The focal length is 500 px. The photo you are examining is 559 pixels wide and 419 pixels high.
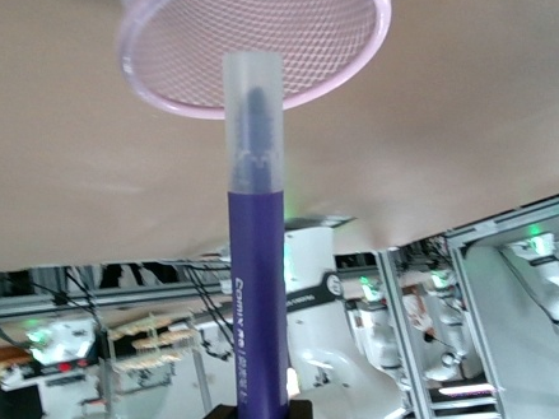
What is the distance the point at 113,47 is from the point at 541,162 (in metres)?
0.74

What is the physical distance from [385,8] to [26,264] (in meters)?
0.71

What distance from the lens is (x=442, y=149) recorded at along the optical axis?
2.105ft

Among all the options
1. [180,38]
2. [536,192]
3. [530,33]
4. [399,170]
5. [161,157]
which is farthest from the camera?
[536,192]

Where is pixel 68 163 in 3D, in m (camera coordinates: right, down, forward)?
(-0.185, -0.040, 0.436)

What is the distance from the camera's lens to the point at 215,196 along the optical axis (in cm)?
62.4

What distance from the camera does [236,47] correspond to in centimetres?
18.2

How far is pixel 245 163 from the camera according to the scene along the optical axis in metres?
0.13

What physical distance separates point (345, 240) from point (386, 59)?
2.563 feet

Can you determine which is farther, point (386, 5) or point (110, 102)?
point (110, 102)

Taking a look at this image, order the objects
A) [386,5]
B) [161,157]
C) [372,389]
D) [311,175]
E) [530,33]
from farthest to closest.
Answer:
1. [372,389]
2. [311,175]
3. [161,157]
4. [530,33]
5. [386,5]

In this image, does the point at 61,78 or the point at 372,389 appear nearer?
the point at 61,78

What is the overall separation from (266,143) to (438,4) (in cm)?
25.5

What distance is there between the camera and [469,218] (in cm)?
120.9

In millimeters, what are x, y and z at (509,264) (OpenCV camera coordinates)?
(997, 238, 2098)

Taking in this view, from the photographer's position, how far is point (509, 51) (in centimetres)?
41.5

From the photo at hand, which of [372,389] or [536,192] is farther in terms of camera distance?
[536,192]

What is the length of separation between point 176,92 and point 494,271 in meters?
2.05

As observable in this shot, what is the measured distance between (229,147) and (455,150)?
58.0 centimetres

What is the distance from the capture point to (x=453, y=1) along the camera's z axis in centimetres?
33.0

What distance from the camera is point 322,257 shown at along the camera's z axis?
871mm

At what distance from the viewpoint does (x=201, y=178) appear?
545 millimetres

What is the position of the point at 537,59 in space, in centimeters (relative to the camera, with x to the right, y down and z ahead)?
(23.1, -13.4, 44.3)
